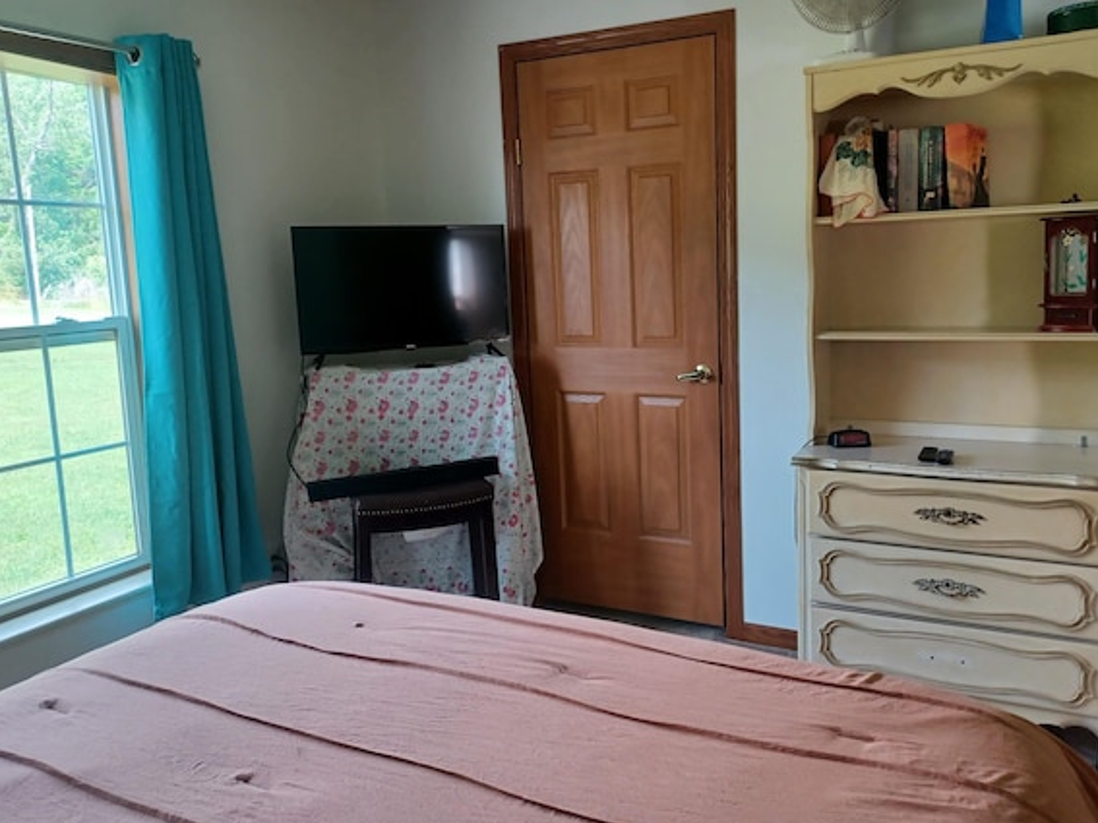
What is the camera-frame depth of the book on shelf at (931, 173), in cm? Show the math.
Opposite edges: (931, 126), (931, 210)
Actual size across the line of sight ≈ 23.5 cm
Size in the image = 210 - 126 = 84 px
Focal length ≈ 850 px
Distance from the camera = focal length * actual size / size in the image = 850 * 23.5 / 84 = 237.8 cm
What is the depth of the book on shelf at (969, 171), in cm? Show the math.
Opposite edges: (963, 122), (965, 208)
Actual size across the line of sight ≈ 23.5 cm
Size in the image = sqrt((965 - 963)^2 + (208 - 122)^2) = 86 px
Distance from the camera = focal length * actual size / size in the image = 850 * 23.5 / 86 = 232.3 cm
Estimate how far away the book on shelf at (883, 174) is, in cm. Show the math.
Opposite edges: (883, 128), (887, 210)
Actual size across the line of sight ≈ 23.0 cm
Size in the image = sqrt((887 - 883)^2 + (210 - 128)^2) = 82 px
Distance from the camera = focal length * actual size / size in the image = 850 * 23.0 / 82 = 238.4 cm
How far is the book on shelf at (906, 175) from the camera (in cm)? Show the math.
Opposite edges: (908, 128), (907, 212)
Actual size across the line of sight ≈ 23.4 cm
Size in the image = sqrt((908 - 907)^2 + (212 - 128)^2) = 84 px
Distance from the camera = focal length * actual size / size in the image = 850 * 23.4 / 84 = 236.8 cm
